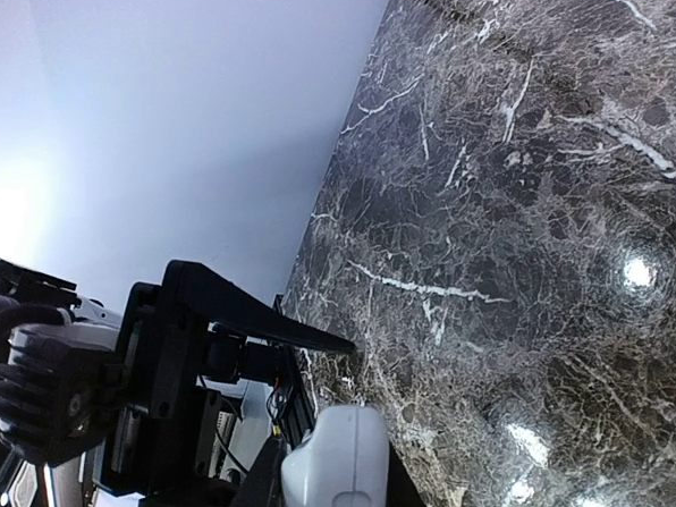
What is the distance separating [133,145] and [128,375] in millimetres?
637

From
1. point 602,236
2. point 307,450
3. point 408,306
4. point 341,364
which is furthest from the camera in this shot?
point 341,364

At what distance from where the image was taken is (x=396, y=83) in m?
0.491

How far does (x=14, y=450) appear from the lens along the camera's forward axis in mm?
66

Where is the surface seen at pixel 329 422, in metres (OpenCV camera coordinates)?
(-0.001, 0.031, 0.067)

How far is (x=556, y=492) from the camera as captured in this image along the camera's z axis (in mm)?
142

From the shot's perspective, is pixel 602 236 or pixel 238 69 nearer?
pixel 602 236

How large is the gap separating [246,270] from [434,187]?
511mm

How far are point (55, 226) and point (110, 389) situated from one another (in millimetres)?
715

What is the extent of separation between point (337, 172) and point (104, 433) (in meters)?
0.563

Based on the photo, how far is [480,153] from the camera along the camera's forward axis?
0.284 metres

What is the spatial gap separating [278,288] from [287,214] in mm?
157

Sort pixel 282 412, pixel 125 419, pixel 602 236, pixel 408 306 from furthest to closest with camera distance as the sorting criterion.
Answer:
pixel 282 412 > pixel 408 306 > pixel 602 236 > pixel 125 419

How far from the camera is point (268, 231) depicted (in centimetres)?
74.9

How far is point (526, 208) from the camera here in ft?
0.735

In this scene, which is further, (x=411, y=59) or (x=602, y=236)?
(x=411, y=59)

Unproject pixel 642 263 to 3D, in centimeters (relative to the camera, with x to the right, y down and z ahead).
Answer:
(13.9, 0.4, 14.0)

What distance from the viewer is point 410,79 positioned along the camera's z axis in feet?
1.485

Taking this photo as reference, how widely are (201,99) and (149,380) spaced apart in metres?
0.639

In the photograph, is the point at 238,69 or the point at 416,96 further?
the point at 238,69

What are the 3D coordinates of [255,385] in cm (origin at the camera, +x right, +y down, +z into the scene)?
(-17.1, 27.5, 76.8)

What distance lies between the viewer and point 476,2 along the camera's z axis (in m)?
0.333

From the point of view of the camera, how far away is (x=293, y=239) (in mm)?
766
